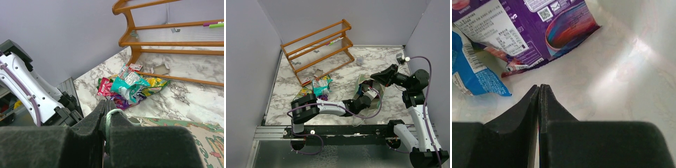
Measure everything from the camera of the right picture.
the small blue wrapper located at [454, 59] less than 0.2 metres from the end effector fingertips
[A] No [B] Yes
B
